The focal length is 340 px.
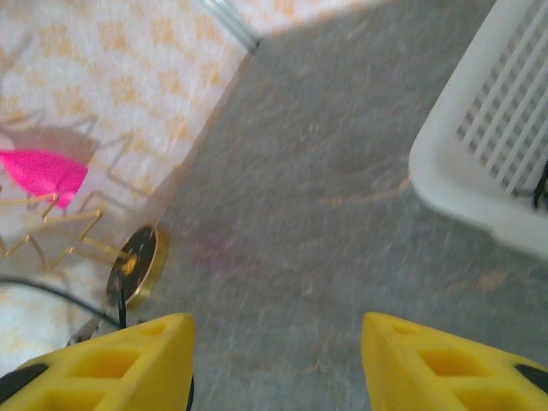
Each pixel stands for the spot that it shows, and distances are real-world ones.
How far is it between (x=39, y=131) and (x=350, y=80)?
517 millimetres

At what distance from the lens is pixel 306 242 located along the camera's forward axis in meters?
0.363

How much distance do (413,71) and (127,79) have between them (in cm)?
51.4

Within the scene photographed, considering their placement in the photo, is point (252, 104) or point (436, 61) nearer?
point (436, 61)

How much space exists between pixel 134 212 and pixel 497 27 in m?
0.660

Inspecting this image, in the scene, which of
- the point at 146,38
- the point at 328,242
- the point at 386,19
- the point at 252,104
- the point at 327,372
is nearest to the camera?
the point at 327,372

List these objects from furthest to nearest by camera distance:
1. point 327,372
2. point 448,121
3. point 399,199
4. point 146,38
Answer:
1. point 146,38
2. point 399,199
3. point 327,372
4. point 448,121

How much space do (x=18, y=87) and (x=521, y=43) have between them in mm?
665

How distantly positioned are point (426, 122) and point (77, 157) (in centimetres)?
61.0

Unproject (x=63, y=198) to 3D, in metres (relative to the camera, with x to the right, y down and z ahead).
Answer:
(-0.346, -0.007, 0.538)

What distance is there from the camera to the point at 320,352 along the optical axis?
0.292 m

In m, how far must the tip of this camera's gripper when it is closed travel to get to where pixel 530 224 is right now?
0.120

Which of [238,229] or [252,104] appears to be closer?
[238,229]

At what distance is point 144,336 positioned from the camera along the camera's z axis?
7.5 cm

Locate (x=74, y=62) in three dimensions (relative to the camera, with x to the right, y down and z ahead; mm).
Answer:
(-351, -244, 575)

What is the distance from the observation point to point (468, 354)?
68 millimetres

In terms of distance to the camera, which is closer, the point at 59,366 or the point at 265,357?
the point at 59,366

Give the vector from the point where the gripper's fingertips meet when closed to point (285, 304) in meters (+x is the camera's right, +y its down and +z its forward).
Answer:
(0.008, 0.069, 0.249)

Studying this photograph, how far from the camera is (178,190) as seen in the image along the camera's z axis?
638 millimetres

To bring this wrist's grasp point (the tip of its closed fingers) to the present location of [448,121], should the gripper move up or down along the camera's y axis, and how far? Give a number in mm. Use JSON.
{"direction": "up", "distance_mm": 83}

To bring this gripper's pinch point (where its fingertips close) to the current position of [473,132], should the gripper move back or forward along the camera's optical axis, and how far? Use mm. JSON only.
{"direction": "forward", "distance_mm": 109}

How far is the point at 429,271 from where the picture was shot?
0.263m

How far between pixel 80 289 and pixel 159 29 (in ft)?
1.747

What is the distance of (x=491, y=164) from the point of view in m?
0.212

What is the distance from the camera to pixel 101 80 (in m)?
0.605

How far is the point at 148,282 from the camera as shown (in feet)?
1.730

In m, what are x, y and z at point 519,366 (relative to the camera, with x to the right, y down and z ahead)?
(0.046, 0.031, 0.063)
